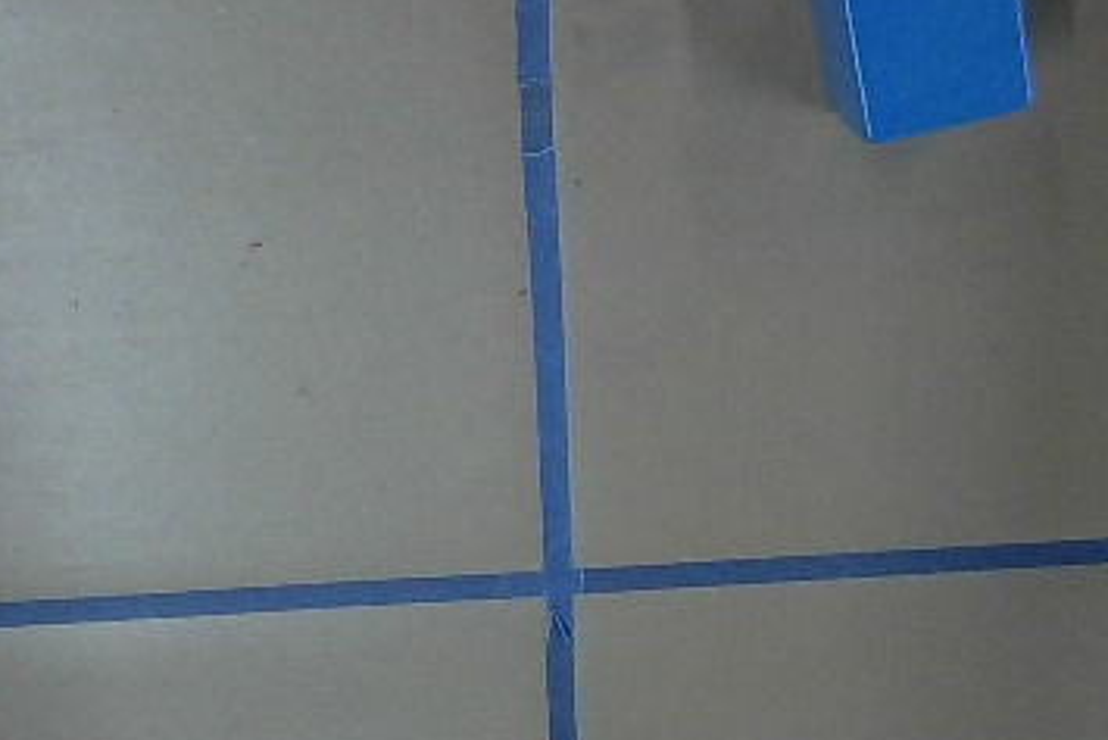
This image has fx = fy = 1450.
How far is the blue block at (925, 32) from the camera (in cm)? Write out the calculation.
True size ≈ 6.0 cm
Opposite edges: (820, 53), (1022, 13)
Apparent size = √((1022 − 820)² + (53 − 13)²) = 206 px
Depth = focal length × true size ÷ apparent size = 1450 × 6.0 ÷ 206 = 42.2 cm
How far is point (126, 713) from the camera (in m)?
0.53
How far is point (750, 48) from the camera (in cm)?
45.6
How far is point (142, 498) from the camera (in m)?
0.50
